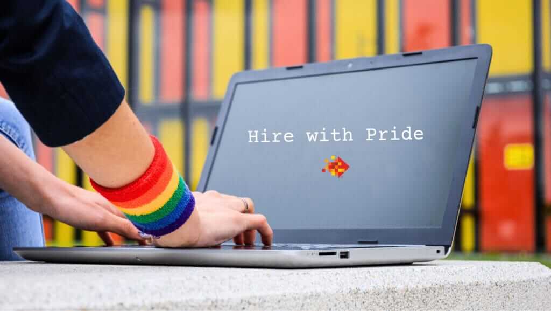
I wonder if the laptop base is further away from the camera than the laptop screen bezel. Return a boolean.
False

How far off is the spot at (x=424, y=209) from whoever took this picture? Reply in plain English.
Its depth is about 1.23 metres.

which one closer to camera, the rainbow wristband or the spot at (x=445, y=226)? Reply in plain English.
The rainbow wristband is in front.

